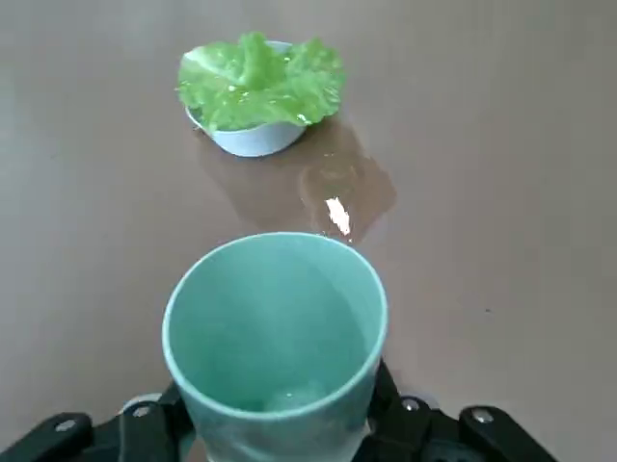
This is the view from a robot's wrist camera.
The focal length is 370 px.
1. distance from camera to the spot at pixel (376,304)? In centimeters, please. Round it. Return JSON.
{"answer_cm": 12}
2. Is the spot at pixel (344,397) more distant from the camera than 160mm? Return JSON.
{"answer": false}
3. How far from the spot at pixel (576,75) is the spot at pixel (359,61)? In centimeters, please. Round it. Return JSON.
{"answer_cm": 20}
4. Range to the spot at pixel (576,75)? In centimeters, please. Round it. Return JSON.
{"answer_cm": 33}
